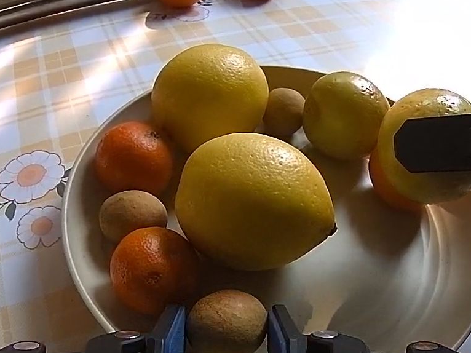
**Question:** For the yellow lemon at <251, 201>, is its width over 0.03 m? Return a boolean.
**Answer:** true

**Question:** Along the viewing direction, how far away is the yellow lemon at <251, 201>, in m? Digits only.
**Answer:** 0.158

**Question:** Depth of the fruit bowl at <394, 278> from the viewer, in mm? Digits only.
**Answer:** 198

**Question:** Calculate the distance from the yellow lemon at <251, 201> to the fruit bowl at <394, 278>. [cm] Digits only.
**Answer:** 8.6

